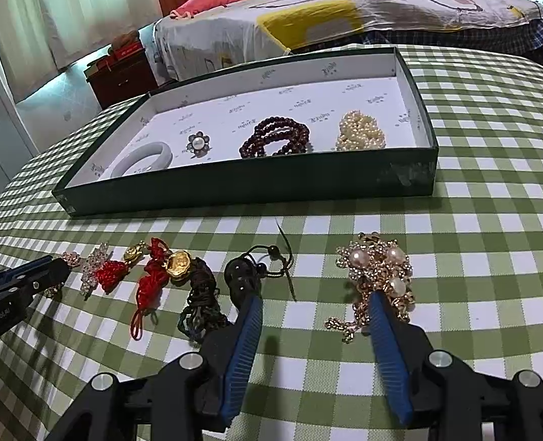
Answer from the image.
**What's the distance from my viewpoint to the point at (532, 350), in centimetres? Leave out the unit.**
8.7

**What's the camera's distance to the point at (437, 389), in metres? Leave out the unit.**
0.062

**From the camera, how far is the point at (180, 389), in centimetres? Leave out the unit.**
6.7

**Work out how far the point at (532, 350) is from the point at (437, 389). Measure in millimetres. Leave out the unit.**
73

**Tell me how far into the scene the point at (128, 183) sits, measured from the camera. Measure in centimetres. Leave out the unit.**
21.0

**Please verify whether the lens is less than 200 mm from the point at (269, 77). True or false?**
False.

